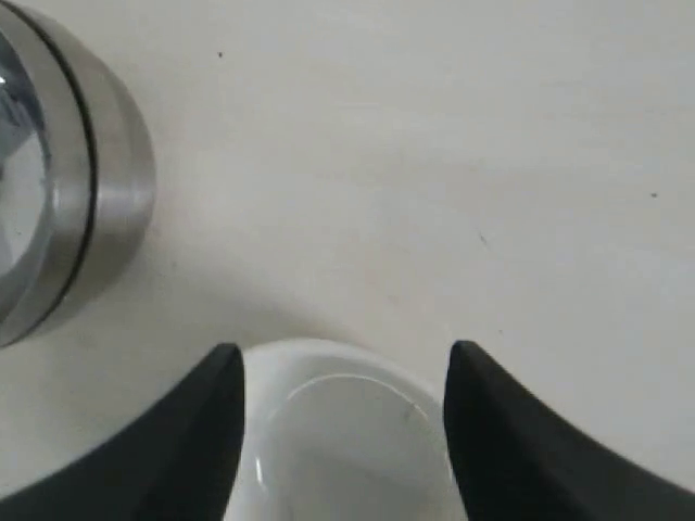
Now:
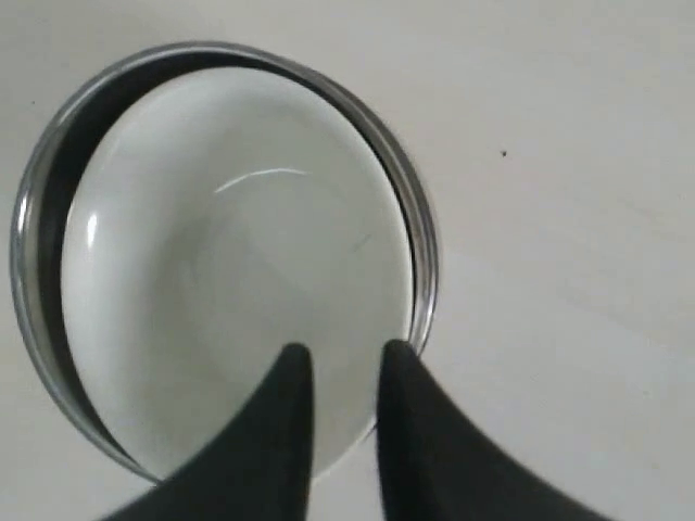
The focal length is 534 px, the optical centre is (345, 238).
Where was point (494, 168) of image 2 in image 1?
[210, 65]
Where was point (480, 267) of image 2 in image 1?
[218, 156]
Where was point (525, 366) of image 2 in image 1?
[269, 235]
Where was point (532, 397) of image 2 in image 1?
[280, 262]
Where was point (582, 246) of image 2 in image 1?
[289, 117]
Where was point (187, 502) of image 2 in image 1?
on the gripper
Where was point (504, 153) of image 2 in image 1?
[216, 51]
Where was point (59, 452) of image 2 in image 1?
out of view
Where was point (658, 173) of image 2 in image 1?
[329, 37]
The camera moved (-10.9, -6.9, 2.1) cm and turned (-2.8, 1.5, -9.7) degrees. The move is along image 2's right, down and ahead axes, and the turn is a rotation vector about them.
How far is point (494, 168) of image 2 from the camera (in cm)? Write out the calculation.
Match in image 1: (210, 65)
Lens distortion: small
Without the rotation = (210, 65) rotated by (2.8, -1.5, 9.7) degrees = (227, 12)
Parallax in x = 227 − 494 = -267 px
Pixels from centre = 227 − 345 = -118 px
Depth = (focal length × move right − pixels from centre × move ahead) / parallax = (534 × (-10.9) − (-118) × 2.1) / (-267) = (-5820.6 − (-247.8)) / (-267) = -5572.8 / (-267) = 20.9 cm
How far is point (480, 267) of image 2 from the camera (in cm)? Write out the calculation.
Match in image 1: (218, 156)
Lens distortion: small
Without the rotation = (218, 156) rotated by (2.8, -1.5, 9.7) degrees = (220, 107)
Parallax in x = 220 − 480 = -260 px
Pixels from centre = 220 − 345 = -125 px
Depth = (focal length × move right − pixels from centre × move ahead) / parallax = (534 × (-10.9) − (-125) × 2.1) / (-260) = (-5820.6 − (-262.5)) / (-260) = -5558.1 / (-260) = 21.4 cm
